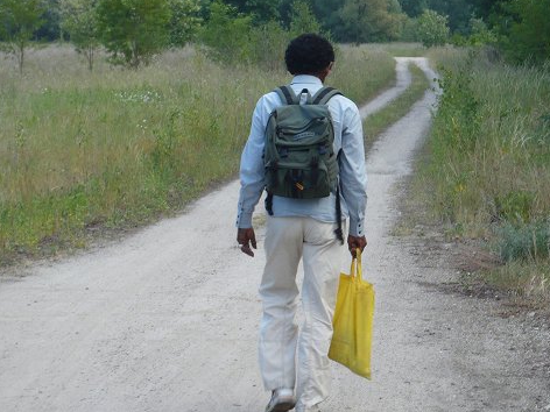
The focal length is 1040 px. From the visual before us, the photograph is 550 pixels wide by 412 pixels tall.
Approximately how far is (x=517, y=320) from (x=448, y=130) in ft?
27.4

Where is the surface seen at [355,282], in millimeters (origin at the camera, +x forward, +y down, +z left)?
(5501, 405, -430)

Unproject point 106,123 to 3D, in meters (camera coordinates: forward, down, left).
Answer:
(17.34, -1.37, 2.81)

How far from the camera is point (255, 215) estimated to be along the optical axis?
12896 millimetres

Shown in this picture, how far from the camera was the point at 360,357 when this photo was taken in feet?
17.8

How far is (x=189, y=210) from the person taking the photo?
44.6ft

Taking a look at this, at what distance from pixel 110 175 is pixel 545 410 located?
9059mm

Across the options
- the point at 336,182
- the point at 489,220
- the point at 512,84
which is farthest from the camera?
the point at 512,84

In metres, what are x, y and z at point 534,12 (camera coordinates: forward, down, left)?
(29.88, -5.61, -7.50)

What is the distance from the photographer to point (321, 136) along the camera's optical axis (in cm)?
507

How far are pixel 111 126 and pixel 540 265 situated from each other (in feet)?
31.5

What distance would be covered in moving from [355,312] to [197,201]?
8984 mm

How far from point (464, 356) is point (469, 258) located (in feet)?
10.6

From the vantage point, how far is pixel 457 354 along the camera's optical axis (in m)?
6.92

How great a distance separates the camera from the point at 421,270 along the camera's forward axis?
981 centimetres

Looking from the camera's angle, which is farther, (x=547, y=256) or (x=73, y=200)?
(x=73, y=200)

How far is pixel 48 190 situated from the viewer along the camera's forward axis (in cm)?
1279

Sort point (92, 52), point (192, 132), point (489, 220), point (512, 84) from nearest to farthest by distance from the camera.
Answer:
1. point (489, 220)
2. point (192, 132)
3. point (512, 84)
4. point (92, 52)

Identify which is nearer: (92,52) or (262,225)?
(262,225)

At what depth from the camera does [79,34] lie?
1428 inches

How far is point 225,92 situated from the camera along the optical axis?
2253 centimetres

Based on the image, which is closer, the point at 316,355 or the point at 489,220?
the point at 316,355

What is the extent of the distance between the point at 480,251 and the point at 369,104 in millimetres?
22304
